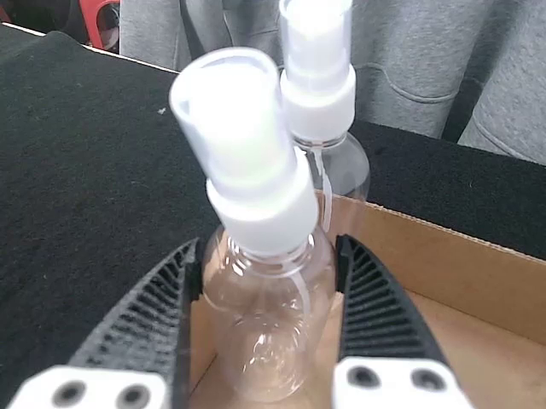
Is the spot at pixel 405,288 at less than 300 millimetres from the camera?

Yes.

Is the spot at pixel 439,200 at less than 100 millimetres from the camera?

No.

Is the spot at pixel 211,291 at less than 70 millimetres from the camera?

No.

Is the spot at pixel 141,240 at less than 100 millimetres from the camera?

No.

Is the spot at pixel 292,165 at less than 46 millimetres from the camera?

No.

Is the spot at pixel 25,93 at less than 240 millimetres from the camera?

No.

